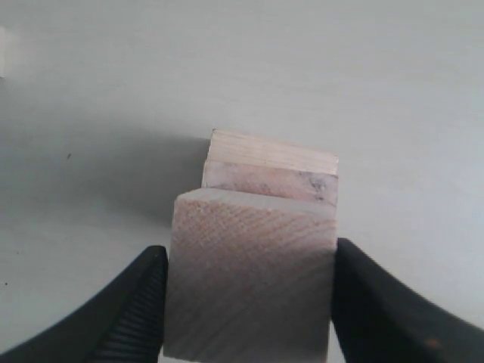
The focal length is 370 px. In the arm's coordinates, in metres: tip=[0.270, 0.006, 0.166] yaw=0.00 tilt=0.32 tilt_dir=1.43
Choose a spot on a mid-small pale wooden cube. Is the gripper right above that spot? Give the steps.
Mid-small pale wooden cube: at (252, 255)
Going straight down, the gripper lands at: (245, 271)
Offset right in the picture ≈ 0.001 m
Offset up in the picture ≈ 0.009 m
Picture right, in the arm's axes = (cos(yaw), sin(yaw)) = (cos(0.00), sin(0.00)) = (1.000, 0.000)
Picture up, in the arm's axes = (-sin(yaw), cos(yaw)) = (0.000, 1.000)
Move = offset right · picture right + offset up · picture up = 0.001 · (1.000, 0.000) + 0.009 · (0.000, 1.000) = (0.001, 0.009) m
Target = tip + move = (0.270, 0.006) + (0.001, 0.009) = (0.271, 0.015) m
Distance to move = √(0.001² + 0.009²) = 0.009 m
Lined up (within 0.02 m)? 0.009 < 0.02, so yes
